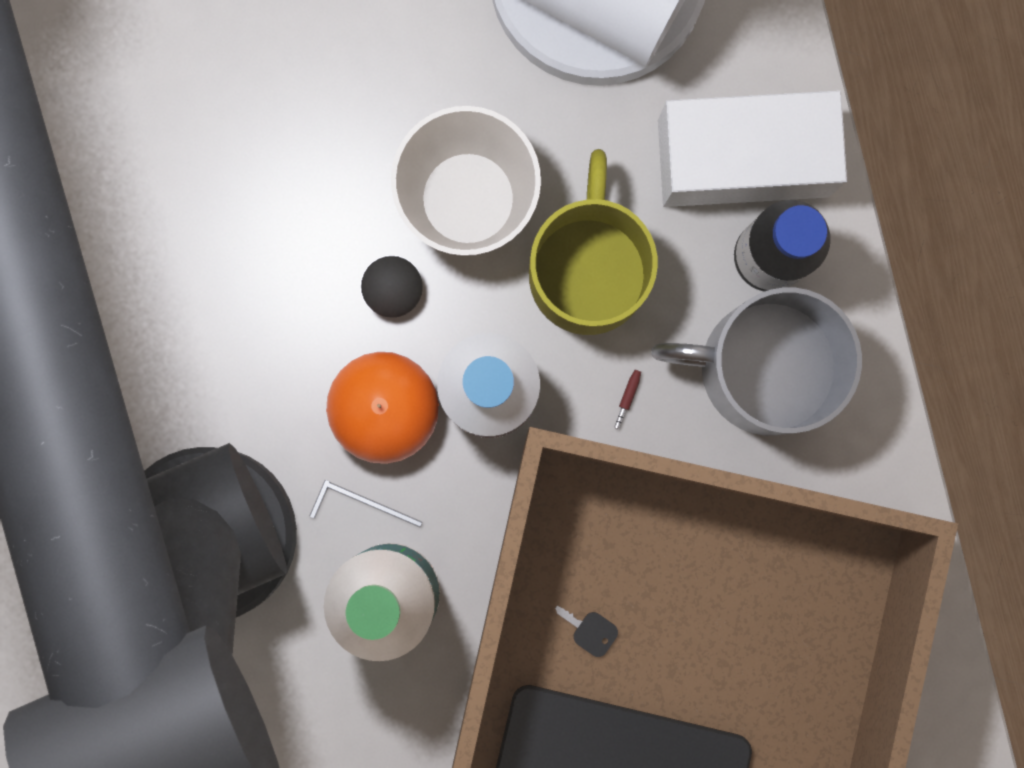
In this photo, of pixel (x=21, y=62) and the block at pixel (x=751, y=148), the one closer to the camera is pixel (x=21, y=62).
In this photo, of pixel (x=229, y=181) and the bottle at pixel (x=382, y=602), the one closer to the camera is the bottle at pixel (x=382, y=602).
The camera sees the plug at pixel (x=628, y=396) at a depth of 137 cm.
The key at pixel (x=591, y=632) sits 137 cm from the camera.
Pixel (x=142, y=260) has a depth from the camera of 138 cm.
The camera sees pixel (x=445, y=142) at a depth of 135 cm.
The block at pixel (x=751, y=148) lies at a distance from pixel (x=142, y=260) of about 40 cm.
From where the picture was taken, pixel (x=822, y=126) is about 131 cm away.
